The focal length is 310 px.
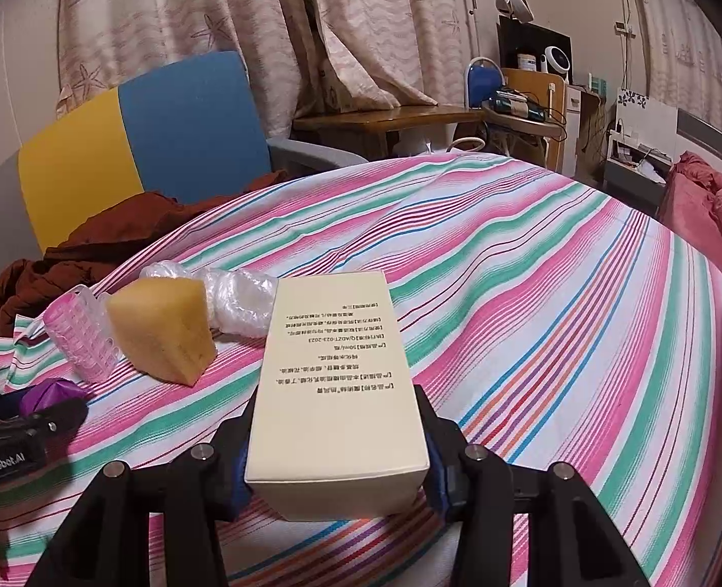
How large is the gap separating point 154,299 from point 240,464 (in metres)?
0.115

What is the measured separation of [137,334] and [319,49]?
1.134 meters

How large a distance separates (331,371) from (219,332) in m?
0.133

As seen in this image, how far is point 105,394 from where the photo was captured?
15.4 centimetres

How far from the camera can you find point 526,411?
12.8 centimetres

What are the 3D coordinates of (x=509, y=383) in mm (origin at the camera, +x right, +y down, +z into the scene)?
(77, 45, 142)

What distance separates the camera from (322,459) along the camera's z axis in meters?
0.074

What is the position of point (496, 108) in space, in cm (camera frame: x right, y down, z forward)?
(66.2, -88.3, 119.8)

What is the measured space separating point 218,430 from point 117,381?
0.152 m

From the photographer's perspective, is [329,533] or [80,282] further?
[80,282]

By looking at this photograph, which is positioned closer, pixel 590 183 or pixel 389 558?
pixel 389 558

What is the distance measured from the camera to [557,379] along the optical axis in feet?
0.457

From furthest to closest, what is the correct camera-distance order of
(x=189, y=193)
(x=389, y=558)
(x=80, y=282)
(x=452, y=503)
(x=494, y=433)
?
(x=189, y=193) → (x=80, y=282) → (x=494, y=433) → (x=389, y=558) → (x=452, y=503)

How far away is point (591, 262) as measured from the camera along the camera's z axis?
22.0 centimetres

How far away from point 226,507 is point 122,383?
17.0 cm

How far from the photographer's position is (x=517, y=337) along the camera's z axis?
0.542 feet

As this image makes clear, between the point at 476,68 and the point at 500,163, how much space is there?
139.1cm

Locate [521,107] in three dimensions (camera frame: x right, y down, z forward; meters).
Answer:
(0.772, -0.883, 1.141)

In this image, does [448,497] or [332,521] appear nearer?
[448,497]

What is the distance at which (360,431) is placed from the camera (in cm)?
8.1

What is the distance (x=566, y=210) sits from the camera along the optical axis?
304 mm

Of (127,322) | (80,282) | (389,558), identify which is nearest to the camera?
(389,558)

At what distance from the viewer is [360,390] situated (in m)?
0.093
